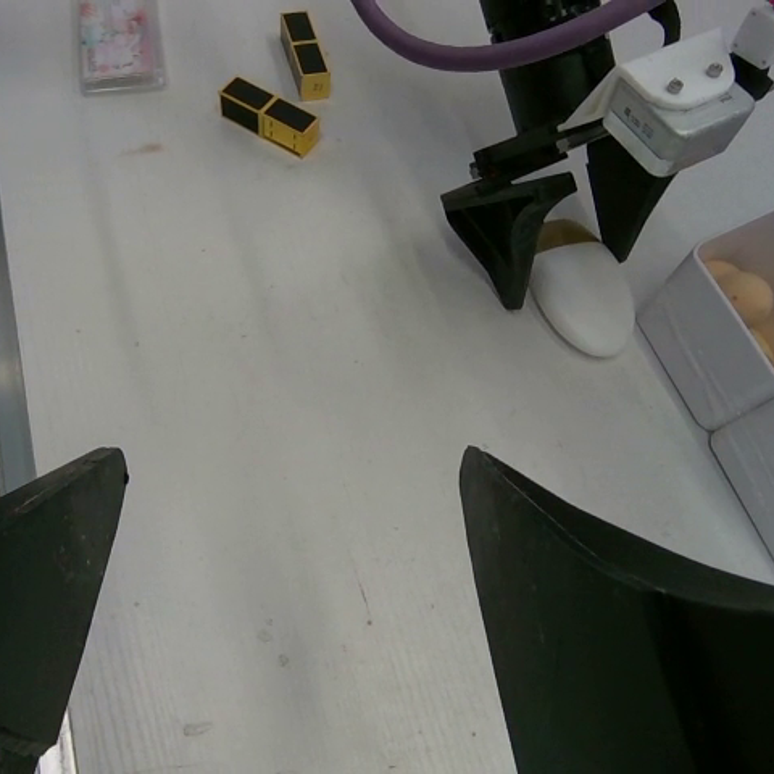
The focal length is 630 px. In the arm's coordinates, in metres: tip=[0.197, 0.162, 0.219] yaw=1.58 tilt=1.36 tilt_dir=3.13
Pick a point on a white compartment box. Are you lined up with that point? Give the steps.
White compartment box: at (716, 366)
Going straight down, the gripper lands at: (274, 603)
Error right in the image ≈ 0.247 m
Error up in the image ≈ 0.127 m
Image right, in the arm's axes = (cos(yaw), sin(yaw)) = (cos(1.58), sin(1.58)) = (-0.009, 1.000)
Image up, in the arm's axes = (-sin(yaw), cos(yaw)) = (-1.000, -0.009)
Move = error right * image right + error up * image up = 0.247 * (-0.009, 1.000) + 0.127 * (-1.000, -0.009) = (-0.129, 0.246) m
New position = tip + move = (0.197, 0.162) + (-0.129, 0.246) = (0.068, 0.408) m
Distance to move = sqrt((-0.129)^2 + 0.246^2) = 0.278 m
Lined up (within 0.02 m)? 0.278 >= 0.02, so no
